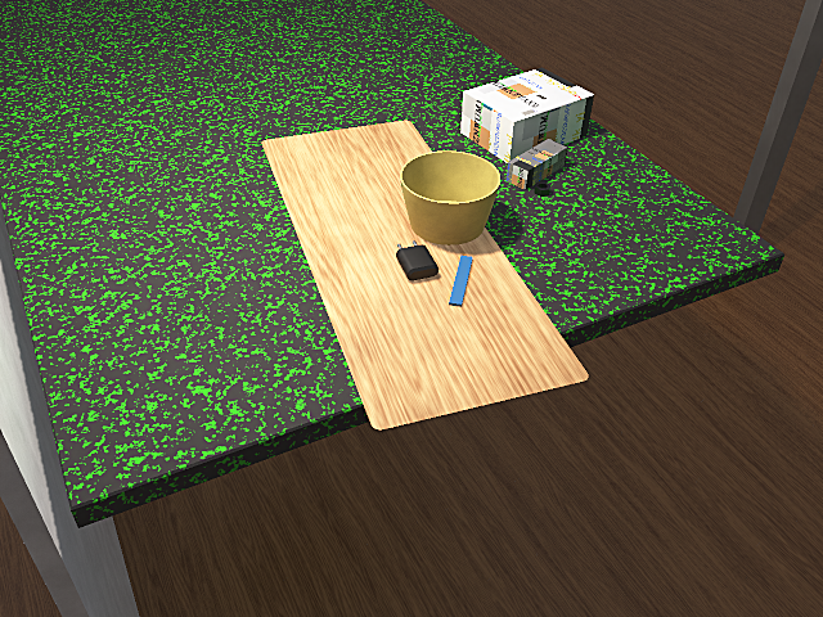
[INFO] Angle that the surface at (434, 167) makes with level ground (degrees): 79
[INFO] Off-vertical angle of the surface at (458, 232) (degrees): 13
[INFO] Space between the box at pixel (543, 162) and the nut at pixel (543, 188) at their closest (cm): 0.8
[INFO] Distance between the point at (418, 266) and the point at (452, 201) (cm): 16.3
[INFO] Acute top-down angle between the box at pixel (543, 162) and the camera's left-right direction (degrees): 47
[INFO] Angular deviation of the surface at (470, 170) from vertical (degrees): 11
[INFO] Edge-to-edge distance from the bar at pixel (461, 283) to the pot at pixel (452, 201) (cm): 2.5
